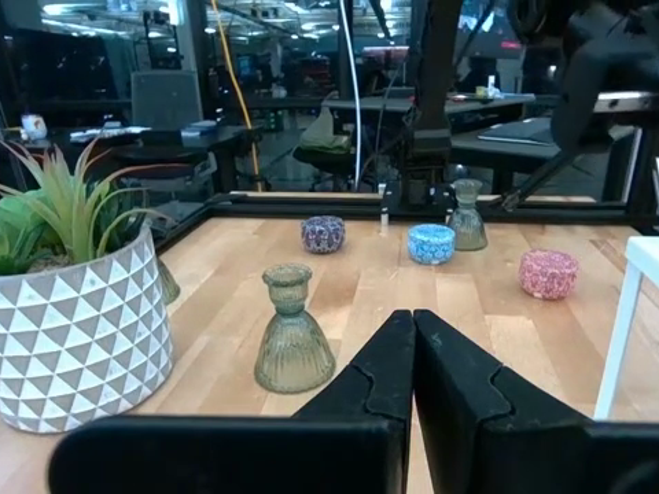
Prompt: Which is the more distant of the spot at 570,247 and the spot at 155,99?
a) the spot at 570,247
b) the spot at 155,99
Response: b

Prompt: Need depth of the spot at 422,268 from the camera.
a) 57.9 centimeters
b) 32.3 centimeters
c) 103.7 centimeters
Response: a

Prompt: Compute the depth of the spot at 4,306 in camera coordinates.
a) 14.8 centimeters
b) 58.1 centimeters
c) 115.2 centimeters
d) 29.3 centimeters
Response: d

